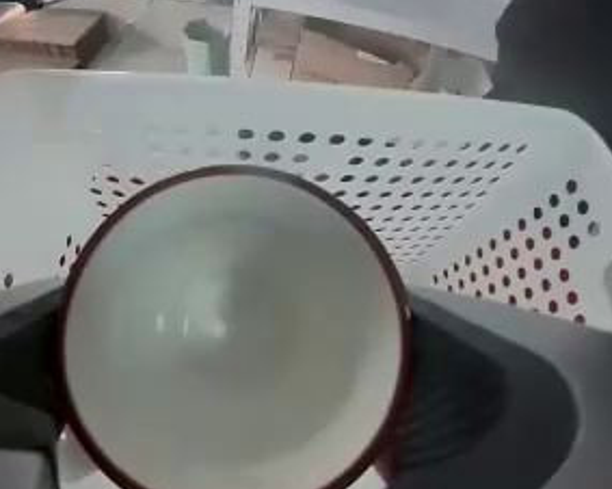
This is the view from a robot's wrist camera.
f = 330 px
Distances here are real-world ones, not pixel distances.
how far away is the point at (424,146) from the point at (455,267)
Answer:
16.4 cm
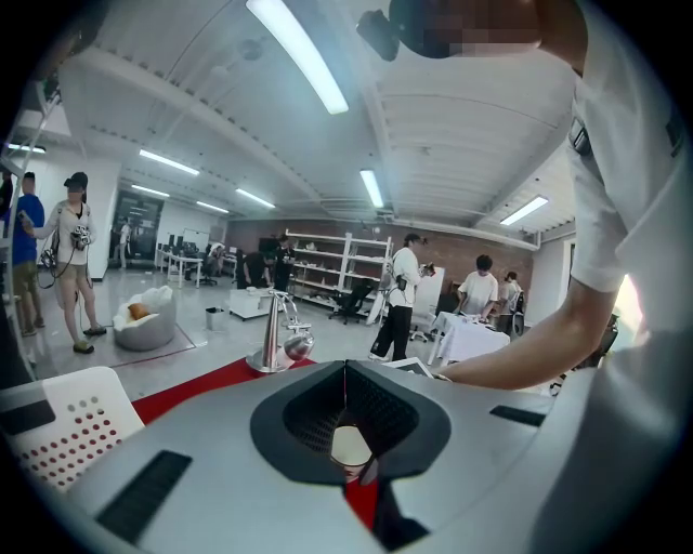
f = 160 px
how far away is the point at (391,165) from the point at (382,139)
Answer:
62.0 cm
